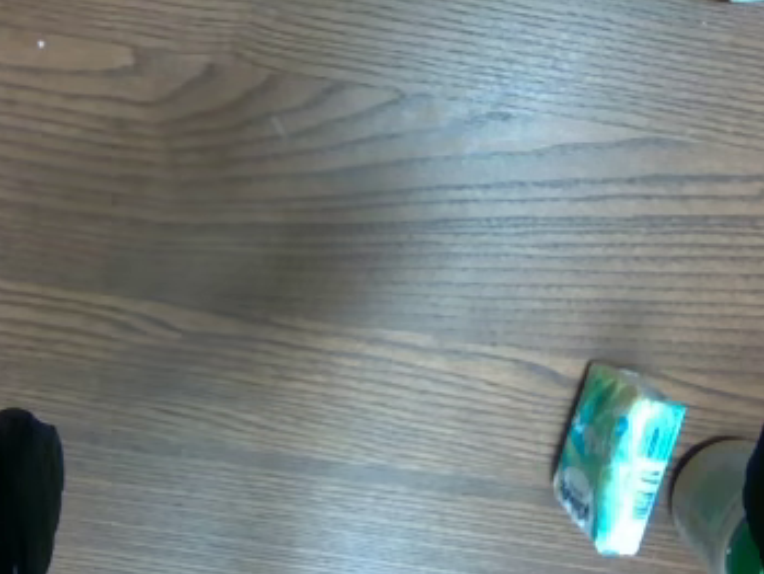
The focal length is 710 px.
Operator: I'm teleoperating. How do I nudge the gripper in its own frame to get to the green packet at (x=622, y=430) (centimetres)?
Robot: right 10.5 centimetres, down 16.6 centimetres, forward 17.5 centimetres
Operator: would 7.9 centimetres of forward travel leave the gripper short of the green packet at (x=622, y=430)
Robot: yes
